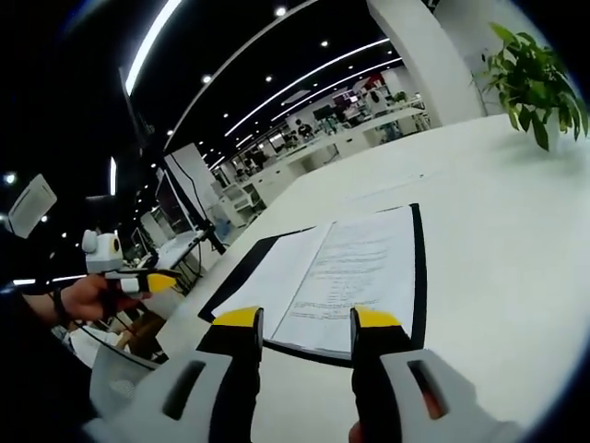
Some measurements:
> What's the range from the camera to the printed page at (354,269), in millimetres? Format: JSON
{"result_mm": 293}
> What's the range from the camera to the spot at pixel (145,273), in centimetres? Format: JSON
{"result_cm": 24}
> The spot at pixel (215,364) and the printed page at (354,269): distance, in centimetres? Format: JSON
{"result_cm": 27}
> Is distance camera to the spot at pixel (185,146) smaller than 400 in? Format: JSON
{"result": true}
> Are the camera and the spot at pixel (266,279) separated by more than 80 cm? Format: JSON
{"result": false}
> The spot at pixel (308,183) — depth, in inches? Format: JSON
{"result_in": 39}
